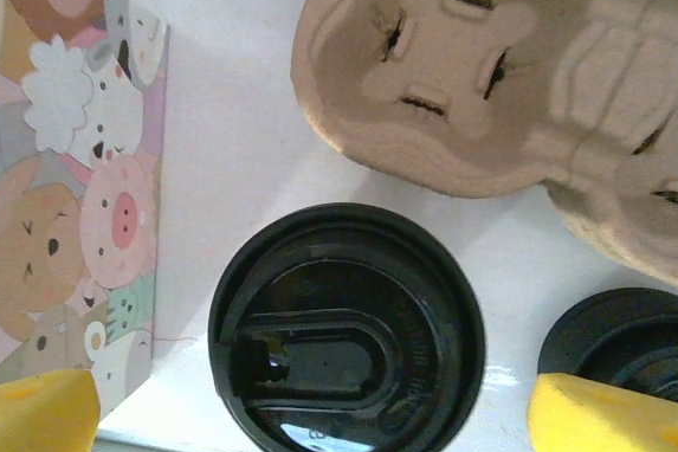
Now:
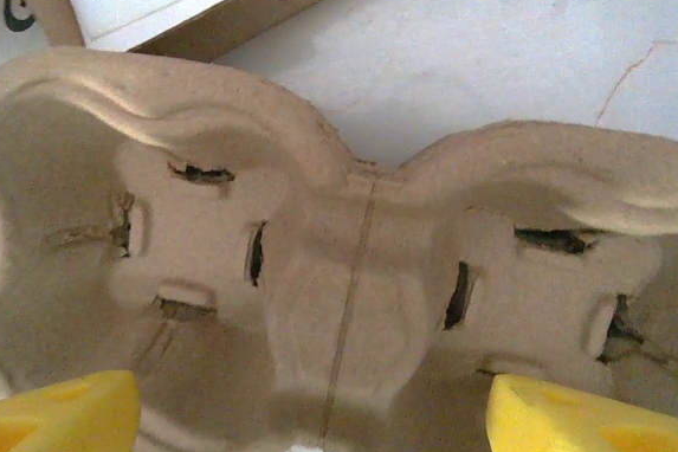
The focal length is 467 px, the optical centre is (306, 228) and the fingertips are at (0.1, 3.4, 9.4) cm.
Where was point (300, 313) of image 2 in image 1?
[587, 65]
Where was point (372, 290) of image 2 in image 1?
[649, 51]
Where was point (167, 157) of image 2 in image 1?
out of view
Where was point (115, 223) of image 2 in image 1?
[392, 25]
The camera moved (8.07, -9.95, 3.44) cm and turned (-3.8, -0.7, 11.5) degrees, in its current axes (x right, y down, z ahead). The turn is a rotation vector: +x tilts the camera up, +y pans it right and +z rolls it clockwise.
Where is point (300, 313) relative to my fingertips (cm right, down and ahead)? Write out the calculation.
Match in image 1: (587, 65)
Lens distortion: small
Without the rotation = (587, 65) rotated by (3.8, 0.7, -11.5) degrees = (561, -28)
Disparity in y = -28 - 313 = -341 px
Pixels from centre = -28 - 228 = -256 px
Depth = (focal length * move down - pixels from centre * move ahead) / disparity = (467 * (-9.95) - (-256) * 3.44) / (-341) = (-4646.65 - (-880.64)) / (-341) = -3766.01 / (-341) = 11.0 cm
Right of the camera = (x - centre x) * depth / focal length = (300 - 306) * 11.0 / 467 = -0.1 cm
Down from the camera = (y - centre y) * depth / focal length = (313 - 228) * 11.0 / 467 = 2.0 cm
From the fingertips = (right, down, depth) - fingertips = (-0.1, 2.0, 11.0) - (0.1, 3.4, 9.4) = (-0.2, -1.4, 1.6) cm
Would closing now pinch that exact spot? no
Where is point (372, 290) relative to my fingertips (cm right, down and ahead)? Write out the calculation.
Match in image 1: (649, 51)
Lens distortion: small
Without the rotation = (649, 51) rotated by (3.8, 0.7, -11.5) degrees = (622, -56)
Disparity in y = -56 - 290 = -346 px
Pixels from centre = -56 - 228 = -284 px
Depth = (focal length * move down - pixels from centre * move ahead) / disparity = (467 * (-9.95) - (-284) * 3.44) / (-346) = (-4646.65 - (-976.96)) / (-346) = -3669.69 / (-346) = 10.6 cm
Right of the camera = (x - centre x) * depth / focal length = (372 - 306) * 10.6 / 467 = 1.5 cm
Down from the camera = (y - centre y) * depth / focal length = (290 - 228) * 10.6 / 467 = 1.4 cm
From the fingertips = (right, down, depth) - fingertips = (1.5, 1.4, 10.6) - (0.1, 3.4, 9.4) = (1.4, -2.0, 1.2) cm
Would closing now pinch that exact spot? no
